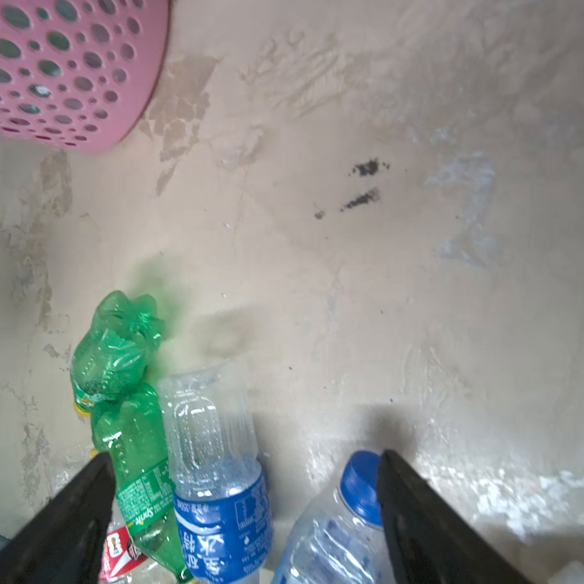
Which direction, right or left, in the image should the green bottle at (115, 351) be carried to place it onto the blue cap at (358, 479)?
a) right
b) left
a
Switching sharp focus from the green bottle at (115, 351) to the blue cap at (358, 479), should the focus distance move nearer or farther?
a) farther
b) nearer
b
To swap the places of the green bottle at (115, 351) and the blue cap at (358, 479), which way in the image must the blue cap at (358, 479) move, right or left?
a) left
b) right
a
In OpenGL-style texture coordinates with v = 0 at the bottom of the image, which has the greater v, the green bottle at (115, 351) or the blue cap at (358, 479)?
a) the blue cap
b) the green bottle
b
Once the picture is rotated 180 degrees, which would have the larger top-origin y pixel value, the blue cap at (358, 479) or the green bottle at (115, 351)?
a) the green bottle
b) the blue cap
a
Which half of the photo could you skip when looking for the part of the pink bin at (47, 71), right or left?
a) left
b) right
b
